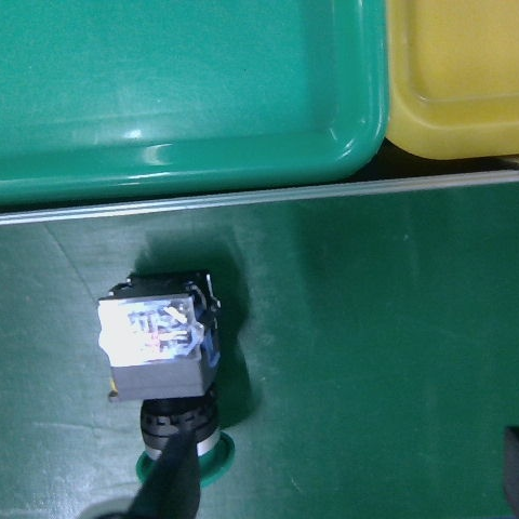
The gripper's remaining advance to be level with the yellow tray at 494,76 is 87 mm.
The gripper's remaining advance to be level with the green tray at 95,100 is 91 mm.
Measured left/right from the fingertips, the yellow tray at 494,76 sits 73 mm to the right.
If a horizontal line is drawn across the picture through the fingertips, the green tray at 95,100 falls above it.
